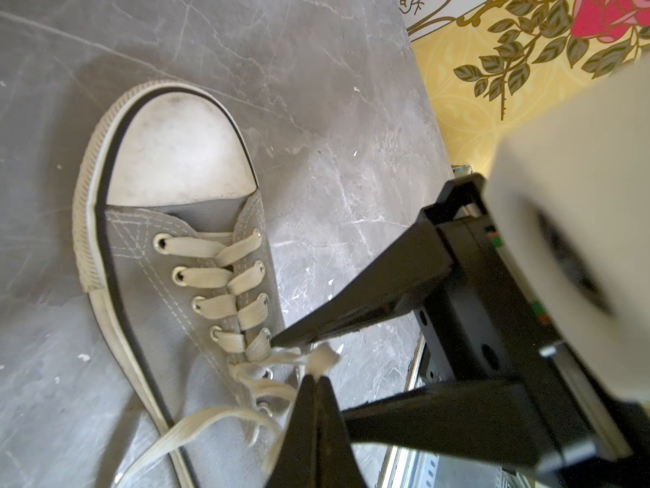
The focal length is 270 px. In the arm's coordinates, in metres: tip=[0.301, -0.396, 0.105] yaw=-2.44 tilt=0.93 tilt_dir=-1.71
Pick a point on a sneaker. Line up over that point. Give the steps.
Sneaker: pixel (175, 266)
Going straight down, the gripper lands at: (240, 358)
Offset right in the picture ≈ -0.026 m
Offset up in the picture ≈ 0.040 m
Picture right, in the arm's axes = (cos(yaw), sin(yaw)) = (cos(-2.44), sin(-2.44)) = (-0.764, -0.645)
Picture up, in the arm's axes = (-sin(yaw), cos(yaw)) = (0.645, -0.764)
Move = offset right * picture right + offset up * picture up = -0.026 * (-0.764, -0.645) + 0.040 * (0.645, -0.764) = (0.046, -0.014) m
Goal = tip + move = (0.301, -0.396) + (0.046, -0.014) = (0.347, -0.410) m
Distance to move = sqrt(0.046^2 + (-0.014)^2) = 0.048 m
Lined up before moving (within 0.02 m)? 0.048 >= 0.02, so no
